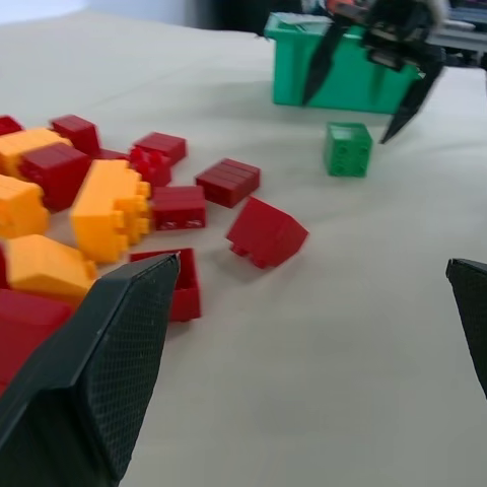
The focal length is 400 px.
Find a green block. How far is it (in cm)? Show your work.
Location: (348, 147)
Endpoints: (346, 176), (349, 123)
Apparent span = √((349 − 346)² + (176 − 123)²) = 53 px
Real span ≈ 4.2 cm
Depth = focal length × real span / apparent span = 400 × 4.2 / 53 = 31.7 cm
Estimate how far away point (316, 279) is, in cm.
21.8
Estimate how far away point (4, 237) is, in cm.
22.5
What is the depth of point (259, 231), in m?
0.219
